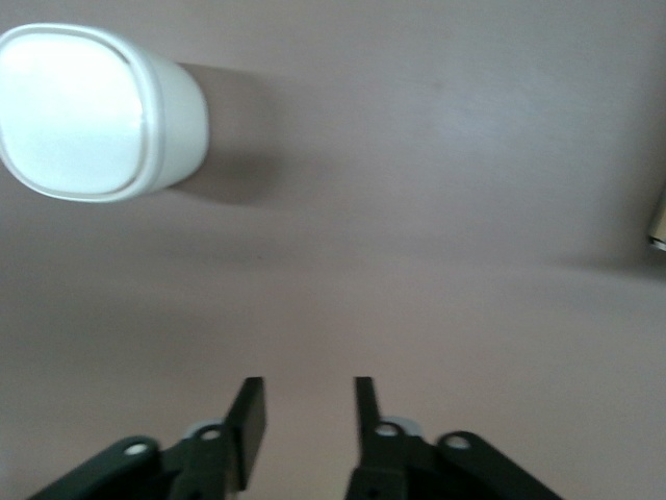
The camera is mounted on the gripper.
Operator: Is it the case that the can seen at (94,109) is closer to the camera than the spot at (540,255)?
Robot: Yes
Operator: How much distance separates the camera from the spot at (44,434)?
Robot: 0.564 m
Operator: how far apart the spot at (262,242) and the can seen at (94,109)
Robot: 0.213 m
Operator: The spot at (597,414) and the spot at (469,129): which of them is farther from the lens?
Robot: The spot at (597,414)
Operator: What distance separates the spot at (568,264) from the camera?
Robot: 0.451 m
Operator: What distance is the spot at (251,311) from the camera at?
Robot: 0.490 m
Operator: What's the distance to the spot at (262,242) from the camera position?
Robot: 0.464 m
